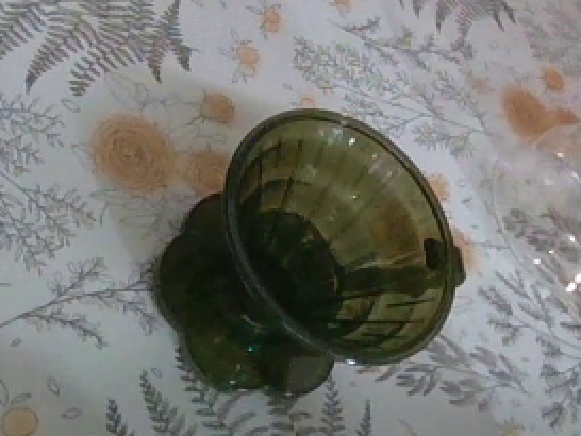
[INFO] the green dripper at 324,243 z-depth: 38.3 centimetres.
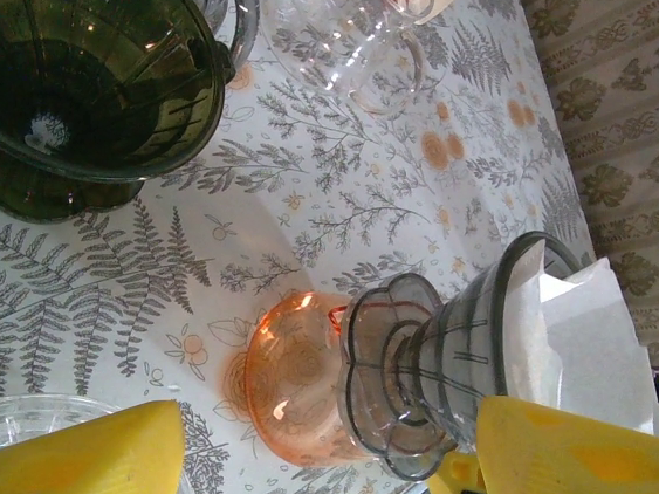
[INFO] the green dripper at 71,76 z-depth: 21.0 centimetres.
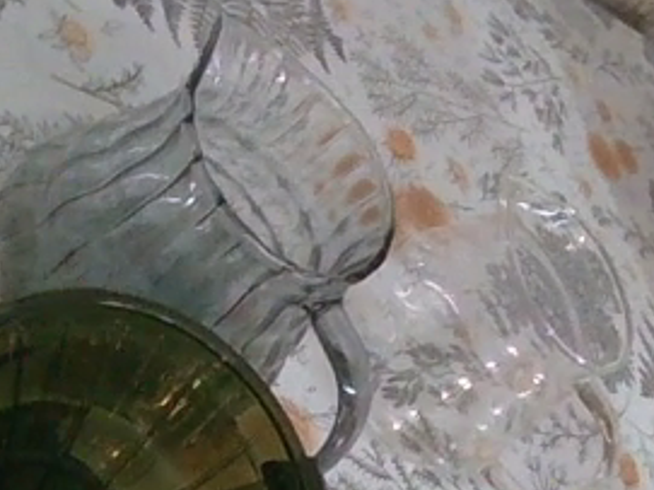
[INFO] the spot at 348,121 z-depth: 30.3 centimetres.
